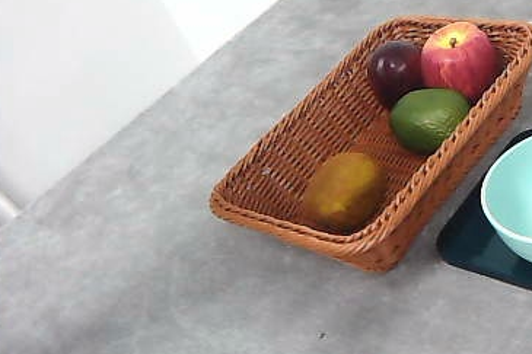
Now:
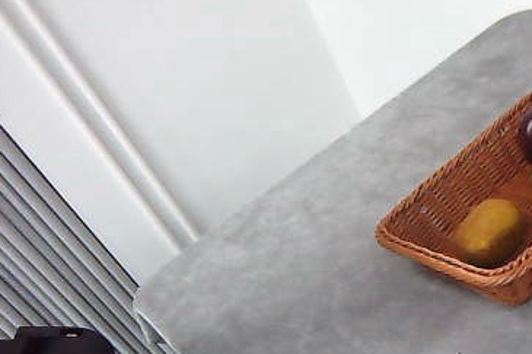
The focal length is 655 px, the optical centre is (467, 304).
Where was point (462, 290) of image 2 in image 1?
[321, 260]
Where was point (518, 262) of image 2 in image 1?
[377, 225]
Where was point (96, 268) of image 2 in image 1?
out of view
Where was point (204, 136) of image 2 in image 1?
[15, 101]
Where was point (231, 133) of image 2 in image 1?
[47, 95]
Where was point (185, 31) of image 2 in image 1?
out of view
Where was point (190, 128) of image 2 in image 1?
out of view
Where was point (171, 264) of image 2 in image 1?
out of view
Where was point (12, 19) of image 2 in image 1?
out of view
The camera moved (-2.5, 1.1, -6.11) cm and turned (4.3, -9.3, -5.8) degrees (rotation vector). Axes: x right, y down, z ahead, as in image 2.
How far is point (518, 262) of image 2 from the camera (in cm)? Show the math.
In image 1: (377, 225)
Lens distortion: small
With the camera's turn undone = (377, 225) rotated by (-4.3, 9.3, 5.8) degrees = (490, 272)
Parallax in x = 490 - 518 = -28 px
Pixels from centre = 490 - 467 = 23 px
Depth = (focal length * move right - pixels from centre * move ahead) / parallax = (655 * (-2.5) - 23 * (-6.11)) / (-28) = (-1637.5 - (-140.53)) / (-28) = -1496.97 / (-28) = 53.5 cm
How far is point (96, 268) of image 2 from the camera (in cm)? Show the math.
In image 1: out of view, so can't triangulate
Depth ≈ 143.9 cm
